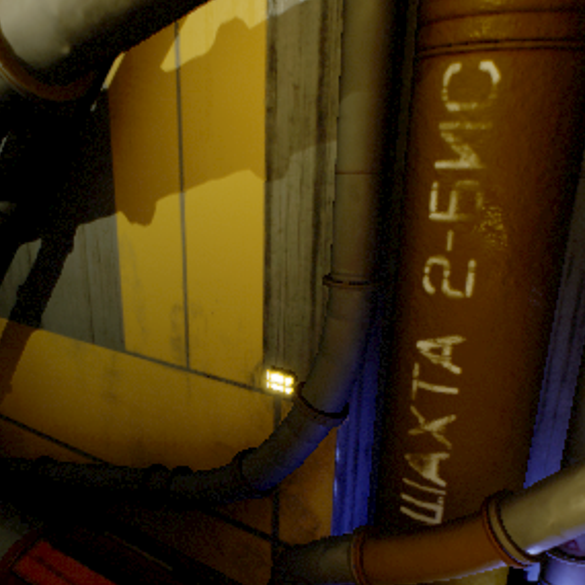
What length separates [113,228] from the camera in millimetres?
4685

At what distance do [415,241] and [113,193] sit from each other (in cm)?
238

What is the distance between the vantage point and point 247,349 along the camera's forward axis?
4.14 meters

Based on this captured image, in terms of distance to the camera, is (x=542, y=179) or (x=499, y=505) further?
(x=542, y=179)

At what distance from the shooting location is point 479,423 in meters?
3.11

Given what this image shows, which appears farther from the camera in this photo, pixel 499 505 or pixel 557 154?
pixel 557 154

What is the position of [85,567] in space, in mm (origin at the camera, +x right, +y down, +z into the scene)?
(-1354, 1795, 3953)

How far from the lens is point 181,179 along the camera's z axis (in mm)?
4228

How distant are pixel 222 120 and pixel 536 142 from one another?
5.94 ft

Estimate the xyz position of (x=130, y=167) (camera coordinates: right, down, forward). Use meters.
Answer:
(-1.09, -0.80, 4.48)

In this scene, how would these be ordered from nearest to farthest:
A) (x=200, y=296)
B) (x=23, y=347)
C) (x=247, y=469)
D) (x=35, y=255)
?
(x=247, y=469), (x=200, y=296), (x=35, y=255), (x=23, y=347)

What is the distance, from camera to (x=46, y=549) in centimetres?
415

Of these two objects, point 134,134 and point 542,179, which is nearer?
point 542,179

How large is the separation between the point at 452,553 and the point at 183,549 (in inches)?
109

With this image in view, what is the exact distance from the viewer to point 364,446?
13.6 feet

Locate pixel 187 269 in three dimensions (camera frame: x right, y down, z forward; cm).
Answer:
(-70, -12, 433)

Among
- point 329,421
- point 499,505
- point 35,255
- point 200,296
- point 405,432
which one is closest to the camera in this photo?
point 499,505

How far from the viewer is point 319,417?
3523 millimetres

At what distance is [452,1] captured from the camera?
9.45ft

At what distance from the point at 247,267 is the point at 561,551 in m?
2.29

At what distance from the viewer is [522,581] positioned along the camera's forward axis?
3.65 meters

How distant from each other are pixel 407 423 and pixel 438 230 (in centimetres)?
94

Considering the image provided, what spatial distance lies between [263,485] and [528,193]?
2.18 meters
